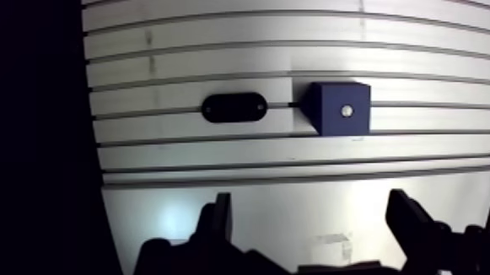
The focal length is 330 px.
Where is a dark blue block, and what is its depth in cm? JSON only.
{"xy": [329, 100], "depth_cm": 44.3}
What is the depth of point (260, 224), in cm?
56.9
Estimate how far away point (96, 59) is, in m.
0.490
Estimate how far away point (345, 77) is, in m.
0.501
